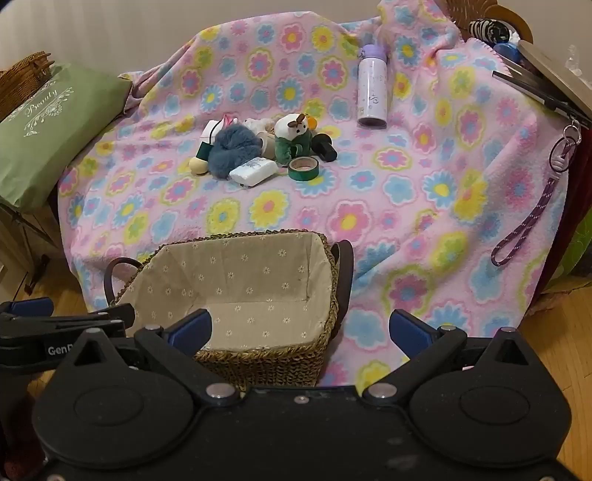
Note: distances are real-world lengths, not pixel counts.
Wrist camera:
Distance of the spot at pixel (266, 298) relative to the spot at pixel (418, 227)? A rough figure will do. -> ~22 cm
ok so the spot at pixel (513, 279) and the spot at pixel (266, 298), which one is further away from the camera in this shot -> The spot at pixel (266, 298)
Need depth of the spot at pixel (80, 279) from the camera. A rough figure will do. -> ~38 cm
The spot at pixel (418, 227) and the spot at pixel (286, 395): which is further from the camera? -> The spot at pixel (418, 227)
Is the spot at pixel (403, 399) more in the foreground than the spot at pixel (438, 130)? -> Yes
how far apart the spot at pixel (286, 395) and the spot at pixel (80, 279)
A rough figure will do. -> ~52 cm
What is the distance between the spot at pixel (513, 279) and the spot at pixel (403, 399), measured point to point? A rough figure will do. -> ~28 cm
